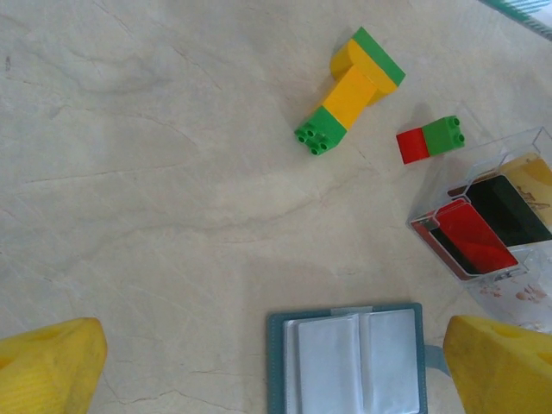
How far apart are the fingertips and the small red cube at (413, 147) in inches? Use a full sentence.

The distance from the fingertips to the small red cube at (413, 147) is 12.0 inches.

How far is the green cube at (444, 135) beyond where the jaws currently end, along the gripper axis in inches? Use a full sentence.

Projected onto the approach axis, the distance from the fingertips to the green cube at (444, 135) comes to 9.8 inches.

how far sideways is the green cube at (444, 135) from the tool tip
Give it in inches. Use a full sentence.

The off-center distance of the green cube at (444, 135) from the gripper centerline is 6.5 inches to the right.

